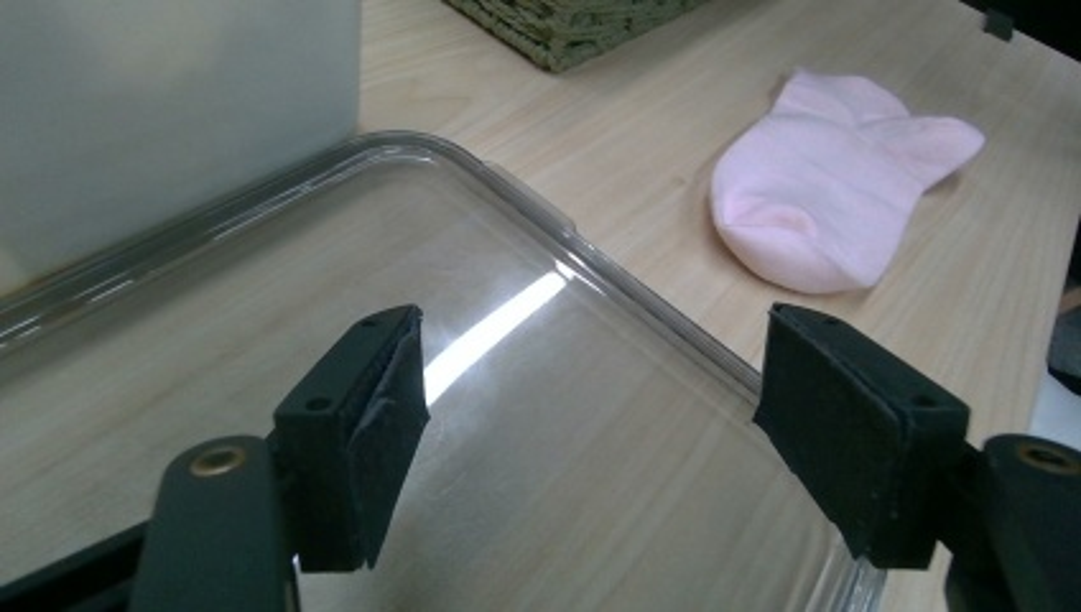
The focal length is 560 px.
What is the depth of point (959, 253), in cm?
24.1
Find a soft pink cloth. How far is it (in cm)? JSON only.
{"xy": [824, 174], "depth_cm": 25.2}
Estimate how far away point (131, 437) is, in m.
0.128
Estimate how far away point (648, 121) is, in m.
0.248
